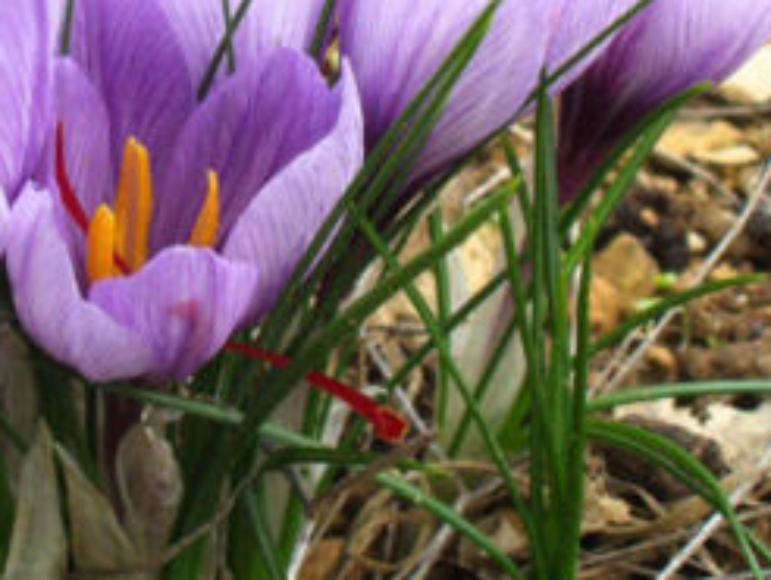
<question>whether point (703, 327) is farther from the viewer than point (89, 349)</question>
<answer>Yes</answer>
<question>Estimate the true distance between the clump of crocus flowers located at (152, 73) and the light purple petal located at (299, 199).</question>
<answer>2.8 cm</answer>
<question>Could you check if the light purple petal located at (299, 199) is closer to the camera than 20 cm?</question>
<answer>No</answer>
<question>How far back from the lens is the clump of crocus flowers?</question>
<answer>32.4 cm</answer>
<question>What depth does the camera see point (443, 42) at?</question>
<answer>32.4 cm</answer>
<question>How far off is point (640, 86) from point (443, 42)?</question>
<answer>4.7 cm</answer>
